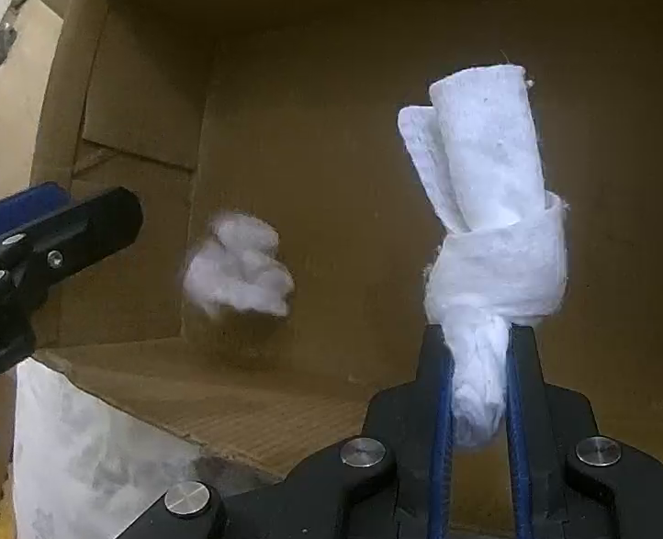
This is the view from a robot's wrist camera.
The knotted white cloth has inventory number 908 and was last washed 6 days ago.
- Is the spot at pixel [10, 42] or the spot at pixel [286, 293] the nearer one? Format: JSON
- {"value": "spot at pixel [286, 293]"}
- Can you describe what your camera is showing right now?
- My black and blue gripper is at a knotted, rolled white cloth over an open brown box, with a fluffy pale clump lying to the left.
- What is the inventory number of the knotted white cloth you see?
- The knotted white cloth's inventory number is 908.
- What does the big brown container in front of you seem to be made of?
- Corrugated cardboard
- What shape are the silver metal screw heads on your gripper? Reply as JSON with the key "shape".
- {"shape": "round"}
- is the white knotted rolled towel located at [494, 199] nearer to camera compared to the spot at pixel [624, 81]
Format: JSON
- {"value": true}
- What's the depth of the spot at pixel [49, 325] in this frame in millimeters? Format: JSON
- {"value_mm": 245}
